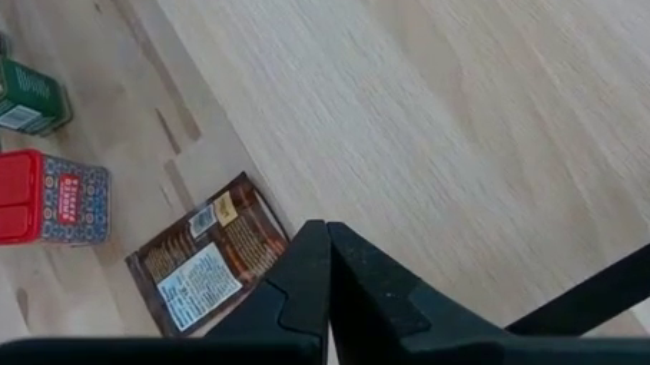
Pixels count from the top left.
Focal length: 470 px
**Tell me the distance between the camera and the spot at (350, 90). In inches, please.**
In camera coordinates, the spot at (350, 90) has a depth of 7.7 inches.

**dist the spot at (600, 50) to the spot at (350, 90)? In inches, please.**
The distance separating the spot at (600, 50) and the spot at (350, 90) is roughly 3.7 inches.

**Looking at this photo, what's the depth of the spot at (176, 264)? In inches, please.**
The scene depth at the spot at (176, 264) is 13.7 inches.

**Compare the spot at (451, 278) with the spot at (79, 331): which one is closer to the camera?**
In the comparison between the spot at (451, 278) and the spot at (79, 331), the closer to the camera is the spot at (451, 278).

